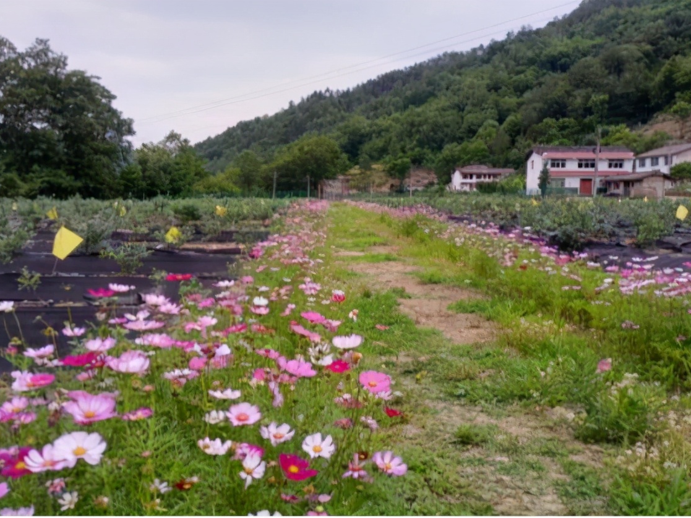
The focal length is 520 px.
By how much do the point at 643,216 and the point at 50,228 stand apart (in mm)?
10972

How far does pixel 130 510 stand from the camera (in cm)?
118

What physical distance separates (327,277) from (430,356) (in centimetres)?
165

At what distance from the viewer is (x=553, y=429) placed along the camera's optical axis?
7.03ft

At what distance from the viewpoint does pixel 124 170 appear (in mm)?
24675

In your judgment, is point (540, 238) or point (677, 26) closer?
point (540, 238)

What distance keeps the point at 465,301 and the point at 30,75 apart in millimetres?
21805

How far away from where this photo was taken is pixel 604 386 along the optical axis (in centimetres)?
235

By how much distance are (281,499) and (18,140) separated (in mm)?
23542

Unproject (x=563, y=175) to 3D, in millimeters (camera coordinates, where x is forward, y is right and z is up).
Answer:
(46948, 19400, 7473)

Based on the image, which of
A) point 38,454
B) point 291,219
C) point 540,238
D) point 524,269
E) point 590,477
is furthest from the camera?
point 291,219

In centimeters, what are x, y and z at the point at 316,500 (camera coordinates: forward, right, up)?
(119, -7, -55)

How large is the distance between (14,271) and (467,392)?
4.08 m

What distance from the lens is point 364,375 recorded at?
1397mm

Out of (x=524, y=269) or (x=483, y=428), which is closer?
(x=483, y=428)

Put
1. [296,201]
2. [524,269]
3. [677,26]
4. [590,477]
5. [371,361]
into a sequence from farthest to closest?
[677,26], [296,201], [524,269], [371,361], [590,477]

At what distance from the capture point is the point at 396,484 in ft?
5.35

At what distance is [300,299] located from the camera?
3.07 meters

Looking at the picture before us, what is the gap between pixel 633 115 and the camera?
67.8m

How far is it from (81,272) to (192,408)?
386 cm

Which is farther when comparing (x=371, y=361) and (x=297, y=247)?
(x=297, y=247)

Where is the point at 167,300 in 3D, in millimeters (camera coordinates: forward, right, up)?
(1739, -596, -138)

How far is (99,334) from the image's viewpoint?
150 cm
